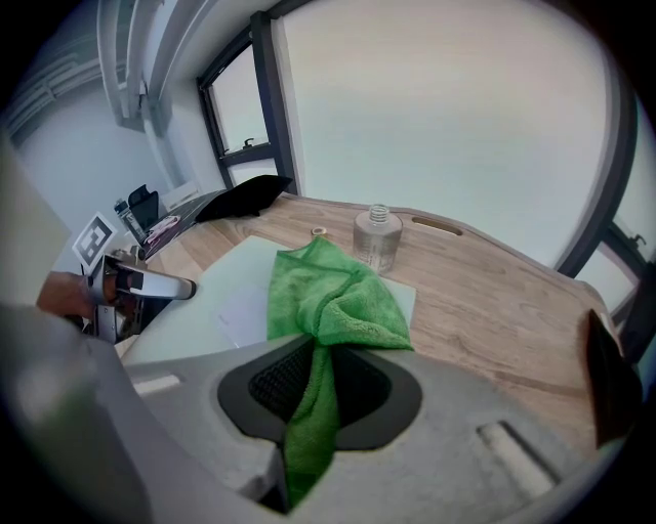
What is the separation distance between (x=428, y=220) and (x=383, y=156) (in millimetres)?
464

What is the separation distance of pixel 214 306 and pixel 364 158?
2.644ft

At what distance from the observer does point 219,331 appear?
12.1cm

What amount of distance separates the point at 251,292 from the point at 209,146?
1.719 metres

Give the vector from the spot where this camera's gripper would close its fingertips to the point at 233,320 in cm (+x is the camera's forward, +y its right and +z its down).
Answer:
(2.2, -8.0, 0.6)

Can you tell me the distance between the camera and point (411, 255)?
0.817 feet

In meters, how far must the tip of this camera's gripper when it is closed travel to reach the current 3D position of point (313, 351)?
0.014

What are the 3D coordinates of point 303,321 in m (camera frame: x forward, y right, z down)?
(0.110, -0.016, 0.047)

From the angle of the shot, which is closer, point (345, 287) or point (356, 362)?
point (356, 362)

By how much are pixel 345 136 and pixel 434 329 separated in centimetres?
82.9

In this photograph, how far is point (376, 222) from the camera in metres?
0.191

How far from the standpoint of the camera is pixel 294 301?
0.126 metres

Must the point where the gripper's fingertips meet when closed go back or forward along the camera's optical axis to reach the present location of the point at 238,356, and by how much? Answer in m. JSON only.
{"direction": "back", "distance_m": 0.043}

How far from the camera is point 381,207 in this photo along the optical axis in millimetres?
190

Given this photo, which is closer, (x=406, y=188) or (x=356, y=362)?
(x=356, y=362)

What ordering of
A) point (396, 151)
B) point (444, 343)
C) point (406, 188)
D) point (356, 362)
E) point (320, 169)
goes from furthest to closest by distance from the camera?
1. point (320, 169)
2. point (406, 188)
3. point (396, 151)
4. point (444, 343)
5. point (356, 362)

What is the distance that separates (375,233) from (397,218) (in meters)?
0.043

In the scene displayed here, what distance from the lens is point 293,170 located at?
2.969ft

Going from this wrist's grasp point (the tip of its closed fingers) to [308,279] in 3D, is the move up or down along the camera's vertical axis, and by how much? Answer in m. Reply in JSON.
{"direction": "up", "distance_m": 0.034}

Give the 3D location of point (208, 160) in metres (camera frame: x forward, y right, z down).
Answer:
(1.098, -1.090, -0.924)

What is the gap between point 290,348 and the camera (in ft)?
0.262

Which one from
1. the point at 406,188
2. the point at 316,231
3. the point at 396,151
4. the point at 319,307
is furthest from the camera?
the point at 406,188

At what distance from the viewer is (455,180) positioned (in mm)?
485

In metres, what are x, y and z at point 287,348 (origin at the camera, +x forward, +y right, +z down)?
(0.079, -0.021, 0.051)

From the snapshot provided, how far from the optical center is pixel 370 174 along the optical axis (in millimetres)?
696

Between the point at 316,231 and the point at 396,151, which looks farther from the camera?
the point at 396,151

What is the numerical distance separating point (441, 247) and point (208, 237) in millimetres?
560
